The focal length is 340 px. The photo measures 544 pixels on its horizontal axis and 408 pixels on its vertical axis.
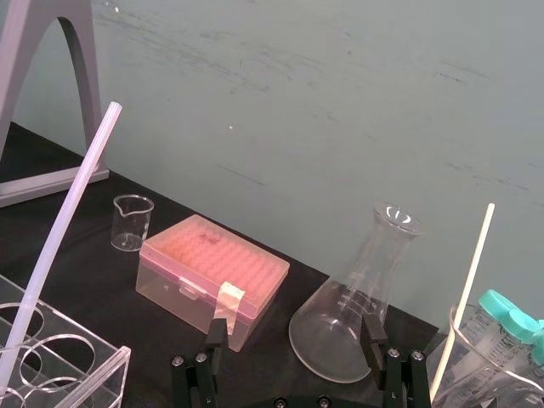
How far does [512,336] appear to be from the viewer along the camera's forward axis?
240mm

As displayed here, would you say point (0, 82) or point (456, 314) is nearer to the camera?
point (456, 314)

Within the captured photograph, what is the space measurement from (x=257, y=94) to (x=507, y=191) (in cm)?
47.6

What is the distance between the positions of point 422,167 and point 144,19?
0.618m

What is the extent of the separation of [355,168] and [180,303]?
44.8 cm

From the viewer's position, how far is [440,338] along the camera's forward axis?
279mm

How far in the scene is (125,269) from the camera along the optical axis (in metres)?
0.325

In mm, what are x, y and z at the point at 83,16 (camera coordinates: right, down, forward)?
(-193, -195, 334)

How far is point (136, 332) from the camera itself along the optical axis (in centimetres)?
26.8

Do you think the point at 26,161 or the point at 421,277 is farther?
the point at 421,277

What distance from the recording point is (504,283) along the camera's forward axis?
61.1 cm

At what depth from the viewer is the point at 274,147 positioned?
673 mm

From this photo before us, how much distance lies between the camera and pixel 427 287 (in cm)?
66.2

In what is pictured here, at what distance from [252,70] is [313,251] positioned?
1.262ft

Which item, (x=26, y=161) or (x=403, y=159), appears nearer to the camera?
(x=26, y=161)

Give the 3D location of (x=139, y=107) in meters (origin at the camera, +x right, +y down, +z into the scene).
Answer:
(-0.302, -0.228, 0.743)

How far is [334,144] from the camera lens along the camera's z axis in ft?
2.075

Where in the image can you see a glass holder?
[475, 378]
